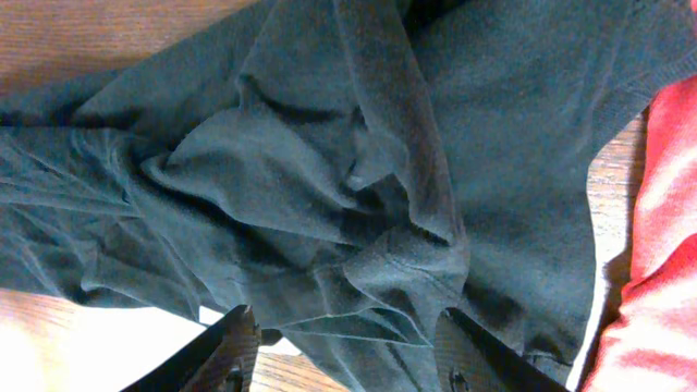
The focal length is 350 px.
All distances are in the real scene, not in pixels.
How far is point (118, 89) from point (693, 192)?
0.266m

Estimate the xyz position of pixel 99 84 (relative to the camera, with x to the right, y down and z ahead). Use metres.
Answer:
(-0.141, -0.064, 0.201)

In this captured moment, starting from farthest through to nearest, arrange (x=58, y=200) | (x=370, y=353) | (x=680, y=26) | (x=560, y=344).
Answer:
1. (x=58, y=200)
2. (x=370, y=353)
3. (x=560, y=344)
4. (x=680, y=26)

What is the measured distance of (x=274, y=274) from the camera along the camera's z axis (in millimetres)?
191

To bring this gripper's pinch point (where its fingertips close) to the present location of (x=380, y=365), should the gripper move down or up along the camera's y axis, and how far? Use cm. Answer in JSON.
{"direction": "down", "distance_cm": 5.9}

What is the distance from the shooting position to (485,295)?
0.167m

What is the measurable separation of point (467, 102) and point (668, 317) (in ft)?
0.404

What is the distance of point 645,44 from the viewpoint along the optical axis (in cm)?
11.5

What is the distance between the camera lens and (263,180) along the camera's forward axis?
0.557ft

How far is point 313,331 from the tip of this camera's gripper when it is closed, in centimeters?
10.6

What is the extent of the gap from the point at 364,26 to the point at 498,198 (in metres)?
0.091

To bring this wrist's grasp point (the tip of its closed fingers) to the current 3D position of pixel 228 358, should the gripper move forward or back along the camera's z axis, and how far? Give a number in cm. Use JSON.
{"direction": "back", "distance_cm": 1.8}

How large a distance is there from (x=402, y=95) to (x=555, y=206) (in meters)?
0.084

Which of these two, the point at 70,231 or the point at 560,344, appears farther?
the point at 70,231

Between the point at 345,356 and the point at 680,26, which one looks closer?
the point at 680,26

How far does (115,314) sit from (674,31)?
36.9 centimetres

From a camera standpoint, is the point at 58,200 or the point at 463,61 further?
the point at 58,200

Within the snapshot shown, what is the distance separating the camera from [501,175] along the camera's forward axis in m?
0.149

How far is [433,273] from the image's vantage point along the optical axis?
0.146 meters

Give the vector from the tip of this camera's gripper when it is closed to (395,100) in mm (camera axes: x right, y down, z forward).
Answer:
(18, -68, 28)

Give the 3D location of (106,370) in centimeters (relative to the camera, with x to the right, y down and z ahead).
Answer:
(-21.6, 15.9, 31.6)

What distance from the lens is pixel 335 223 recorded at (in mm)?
165

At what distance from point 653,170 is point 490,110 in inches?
2.63

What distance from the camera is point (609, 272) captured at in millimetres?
159

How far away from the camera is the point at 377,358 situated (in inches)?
7.65

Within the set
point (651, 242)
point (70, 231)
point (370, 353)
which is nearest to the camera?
point (651, 242)

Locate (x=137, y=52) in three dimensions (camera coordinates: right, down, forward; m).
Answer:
(-0.116, -0.080, 0.197)
